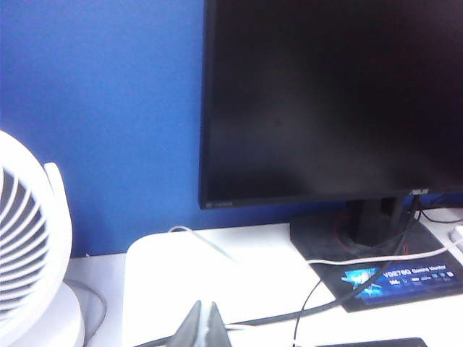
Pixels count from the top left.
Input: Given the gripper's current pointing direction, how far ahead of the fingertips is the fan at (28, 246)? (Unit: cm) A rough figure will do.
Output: around 15 centimeters
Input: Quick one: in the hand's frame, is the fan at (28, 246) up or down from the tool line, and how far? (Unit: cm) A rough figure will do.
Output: down by 11 centimeters
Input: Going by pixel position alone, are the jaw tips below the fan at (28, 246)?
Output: yes
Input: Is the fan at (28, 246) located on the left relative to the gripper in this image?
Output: yes
